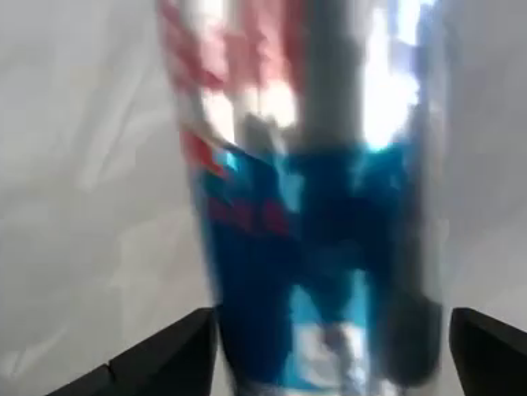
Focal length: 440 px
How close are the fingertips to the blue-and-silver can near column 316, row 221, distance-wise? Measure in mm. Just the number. 33
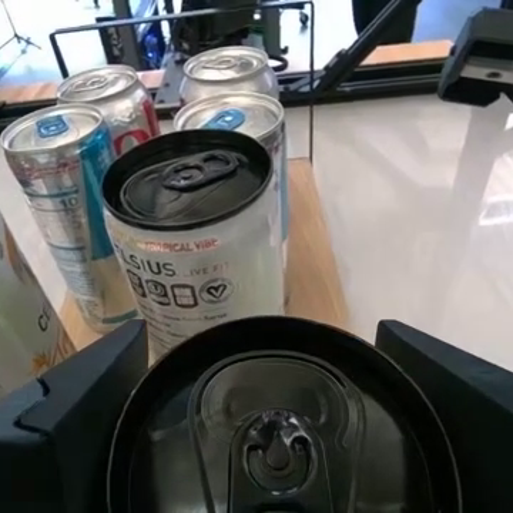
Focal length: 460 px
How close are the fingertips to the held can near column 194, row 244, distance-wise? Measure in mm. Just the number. 42
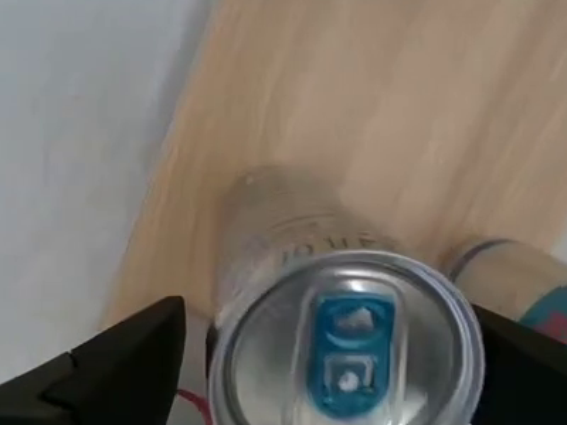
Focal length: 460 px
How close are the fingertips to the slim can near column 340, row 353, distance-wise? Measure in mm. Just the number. 23
